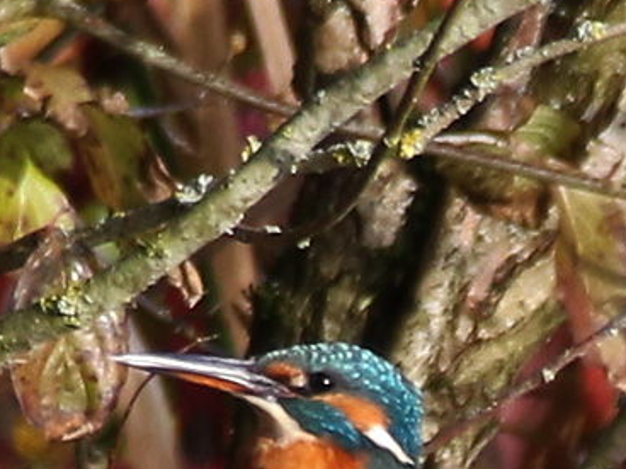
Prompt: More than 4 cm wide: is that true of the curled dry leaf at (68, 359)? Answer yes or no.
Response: no

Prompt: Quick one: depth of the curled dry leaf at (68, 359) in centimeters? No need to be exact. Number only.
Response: 71

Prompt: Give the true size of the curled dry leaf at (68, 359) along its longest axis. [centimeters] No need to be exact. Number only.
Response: 5

